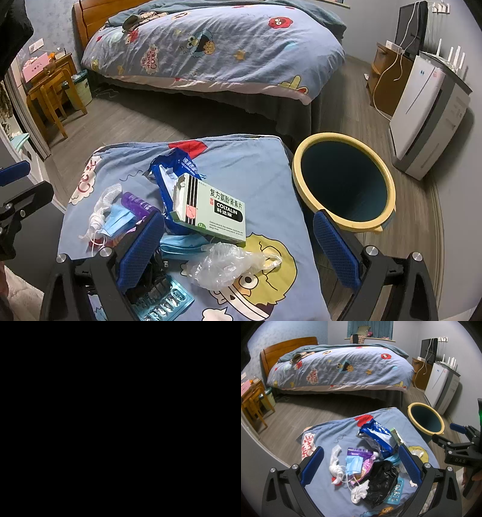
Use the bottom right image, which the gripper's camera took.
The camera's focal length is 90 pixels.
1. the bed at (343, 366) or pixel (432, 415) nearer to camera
Closer: pixel (432, 415)
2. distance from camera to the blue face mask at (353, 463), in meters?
Roughly 0.257 m from the viewpoint.
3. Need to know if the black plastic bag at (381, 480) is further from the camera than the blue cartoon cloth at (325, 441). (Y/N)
N.
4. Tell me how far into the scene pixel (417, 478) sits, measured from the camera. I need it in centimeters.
Approximately 5.7 cm.
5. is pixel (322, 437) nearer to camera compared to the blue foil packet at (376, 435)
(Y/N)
N.
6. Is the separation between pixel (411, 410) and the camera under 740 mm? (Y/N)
Y.
